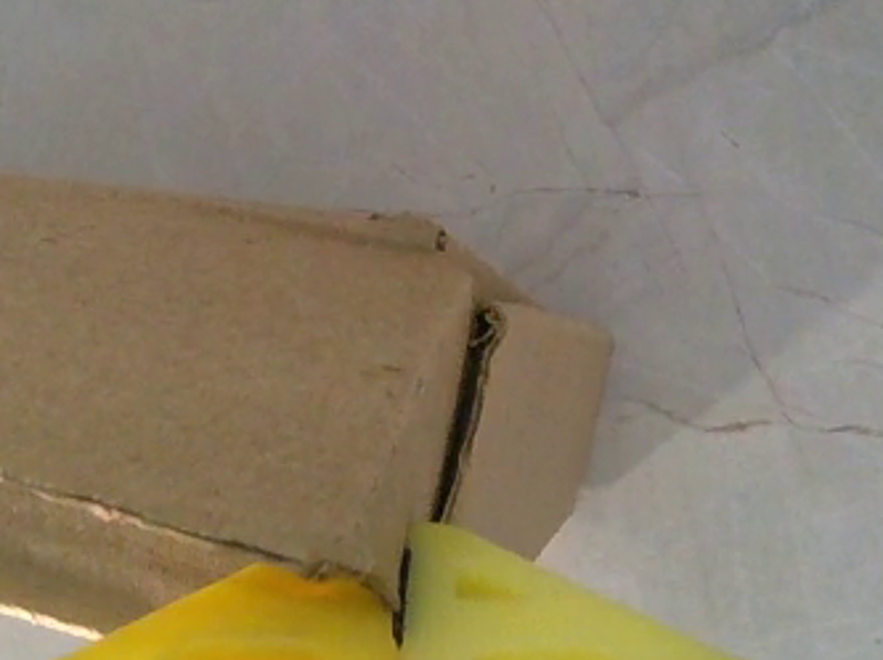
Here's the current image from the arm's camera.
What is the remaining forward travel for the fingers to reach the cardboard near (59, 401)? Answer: The forward distance from the fingertips along the approach axis to the cardboard near (59, 401) is 10 mm.
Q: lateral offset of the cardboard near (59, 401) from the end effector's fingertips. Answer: Lining my fingers up with the cardboard near (59, 401) takes a sideways move of 31 mm left.
